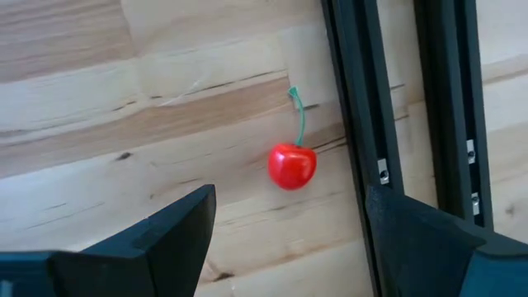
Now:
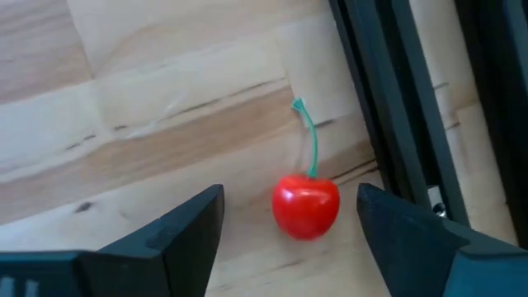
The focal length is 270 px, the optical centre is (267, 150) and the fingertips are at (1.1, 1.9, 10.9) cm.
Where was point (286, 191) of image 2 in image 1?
[279, 154]
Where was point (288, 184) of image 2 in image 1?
[281, 149]
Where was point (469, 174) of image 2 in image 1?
[410, 153]
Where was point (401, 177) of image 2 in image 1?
[361, 151]
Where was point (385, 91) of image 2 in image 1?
[357, 88]
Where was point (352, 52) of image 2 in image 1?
[336, 55]
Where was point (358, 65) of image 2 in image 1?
[340, 65]
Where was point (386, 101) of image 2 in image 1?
[356, 95]
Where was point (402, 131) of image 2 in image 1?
[365, 118]
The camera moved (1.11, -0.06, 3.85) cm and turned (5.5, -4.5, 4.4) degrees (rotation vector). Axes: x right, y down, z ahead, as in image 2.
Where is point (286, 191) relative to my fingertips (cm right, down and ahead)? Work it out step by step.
In image 1: (279, 154)
Lens distortion: small
With the camera's turn undone = (279, 154) rotated by (-5.5, 4.5, -4.4) degrees = (302, 178)
Shift in x = 302 - 286 = 16 px
Pixels from centre = 302 - 267 = 35 px
Depth = (focal length * move right - pixels from centre * move ahead) / shift = (270 * 1.11 - 35 * 3.85) / 16 = (299.7 - 134.75) / 16 = 164.95 / 16 = 10.3 cm
Right of the camera = (x - centre x) * depth / focal length = (286 - 267) * 10.3 / 270 = 0.7 cm
Down from the camera = (y - centre y) * depth / focal length = (191 - 150) * 10.3 / 270 = 1.6 cm
Offset = (right, down, depth) - fingertips = (0.7, 1.6, 10.3) - (1.1, 1.9, 10.9) = (-0.4, -0.3, -0.6) cm
Between the fingers? yes
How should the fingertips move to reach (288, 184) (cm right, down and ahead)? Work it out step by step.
In image 1: (281, 149)
Lens distortion: small, but the parallax is too slight for a reliable depth
Depth: about 10.9 cm
Right of the camera = (x - centre x) * depth / focal length = (288 - 267) * 10.9 / 270 = 0.8 cm
Down from the camera = (y - centre y) * depth / focal length = (184 - 150) * 10.9 / 270 = 1.4 cm
Offset = (right, down, depth) - fingertips = (0.8, 1.4, 10.9) - (1.1, 1.9, 10.9) = (-0.3, -0.5, 0.0) cm
Between the fingers? yes
